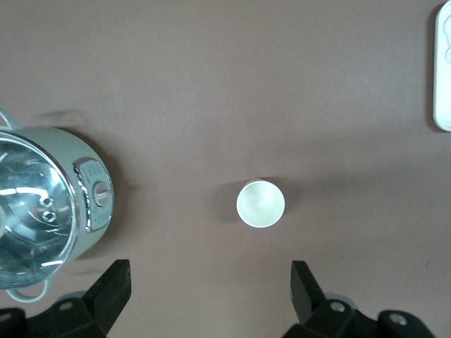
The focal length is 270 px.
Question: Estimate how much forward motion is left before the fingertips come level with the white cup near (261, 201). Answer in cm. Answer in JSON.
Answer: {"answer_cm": 35.4}

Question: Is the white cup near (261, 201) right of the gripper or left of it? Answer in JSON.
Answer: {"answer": "right"}

